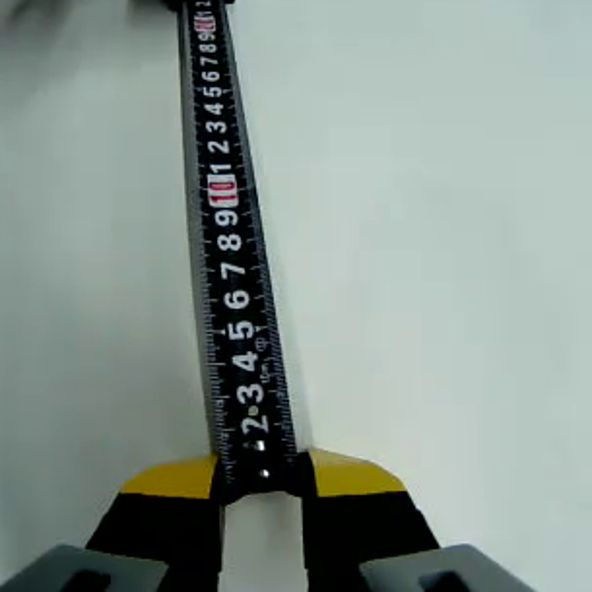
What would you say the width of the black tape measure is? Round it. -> 0.02 meters.
